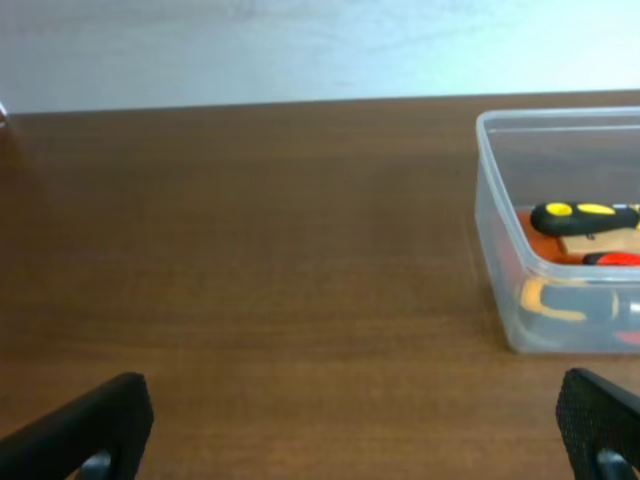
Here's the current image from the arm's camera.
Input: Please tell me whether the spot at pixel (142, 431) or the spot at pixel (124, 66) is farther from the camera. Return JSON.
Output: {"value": "spot at pixel (124, 66)"}
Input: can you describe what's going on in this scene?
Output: a brown wooden-looking surface fills most of the view, with a pale area behind it. there's a see-through bin holding a few colorful items, and two dark gripper fingers poke in from the bottom corners.
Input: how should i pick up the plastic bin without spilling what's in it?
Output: hold it firmly by opposite sides and keep it level as you lift.
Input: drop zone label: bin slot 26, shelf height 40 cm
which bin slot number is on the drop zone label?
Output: the label says bin slot 26.
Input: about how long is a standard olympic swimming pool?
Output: 50 meters
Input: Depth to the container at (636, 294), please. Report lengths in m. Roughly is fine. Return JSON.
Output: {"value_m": 0.24}
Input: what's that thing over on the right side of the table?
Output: it's a clear plastic container with some items inside.
